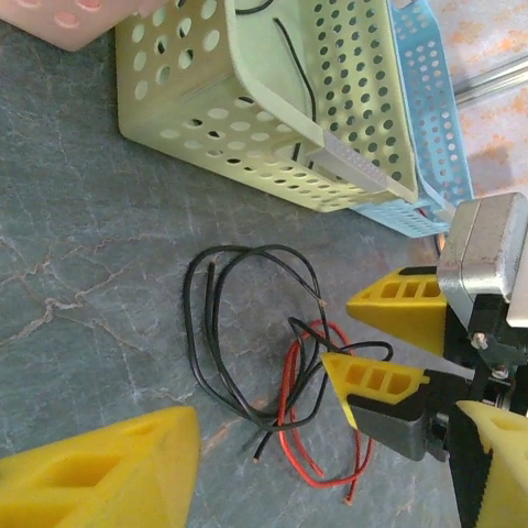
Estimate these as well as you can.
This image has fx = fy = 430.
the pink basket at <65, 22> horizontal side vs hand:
left
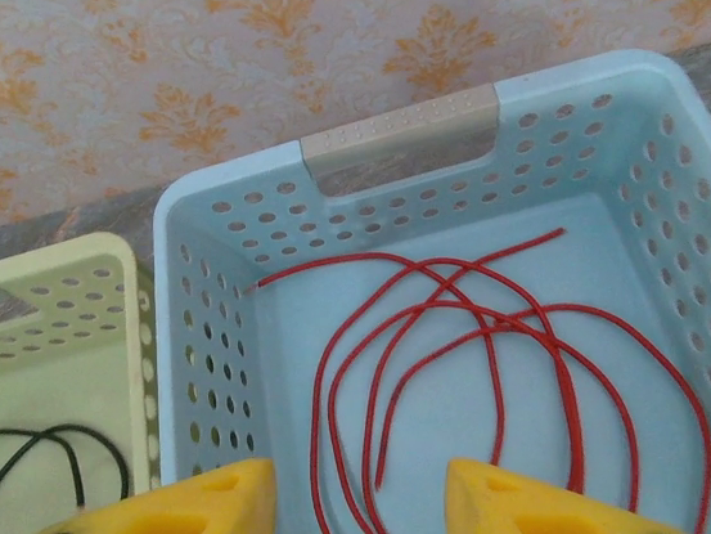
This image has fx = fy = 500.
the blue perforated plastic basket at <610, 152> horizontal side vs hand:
right
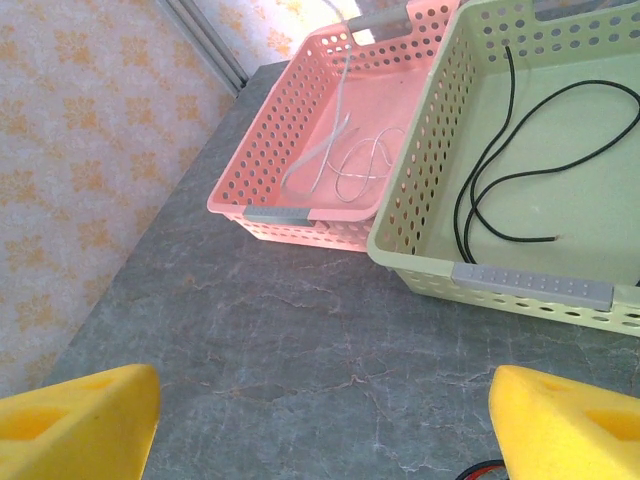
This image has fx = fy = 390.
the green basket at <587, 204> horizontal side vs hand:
right
